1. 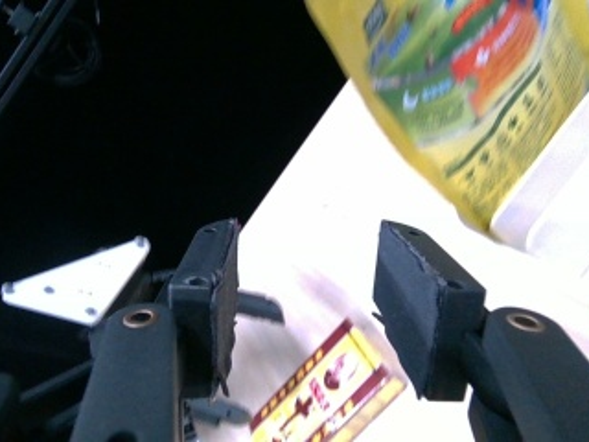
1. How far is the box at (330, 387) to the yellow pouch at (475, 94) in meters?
Straight line: 0.209 m.
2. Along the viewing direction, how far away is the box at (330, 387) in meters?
I'd say 0.286 m.
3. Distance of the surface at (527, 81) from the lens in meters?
0.203 m.
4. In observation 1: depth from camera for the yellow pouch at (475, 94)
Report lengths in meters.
0.193 m.
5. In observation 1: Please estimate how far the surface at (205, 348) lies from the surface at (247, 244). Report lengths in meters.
About 0.433 m apart.
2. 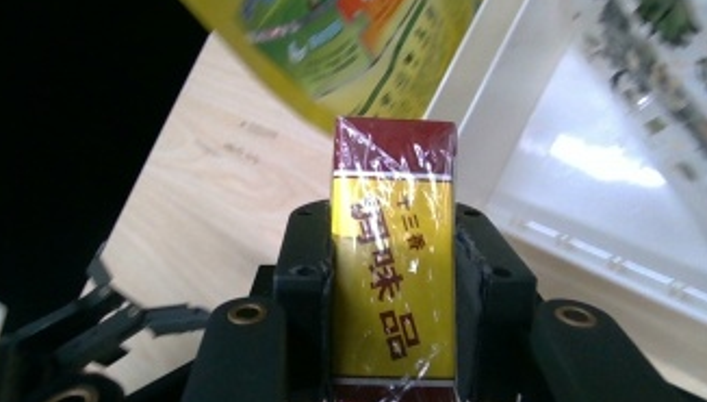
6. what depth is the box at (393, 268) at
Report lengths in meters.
The box at (393, 268) sits about 0.089 m away.
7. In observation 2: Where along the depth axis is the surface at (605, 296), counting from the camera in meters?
I'd say 0.233 m.
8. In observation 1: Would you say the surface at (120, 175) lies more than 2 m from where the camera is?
No
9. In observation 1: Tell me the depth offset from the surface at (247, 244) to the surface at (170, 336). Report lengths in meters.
-0.439 m.
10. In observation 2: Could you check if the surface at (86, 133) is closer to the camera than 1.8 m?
Yes
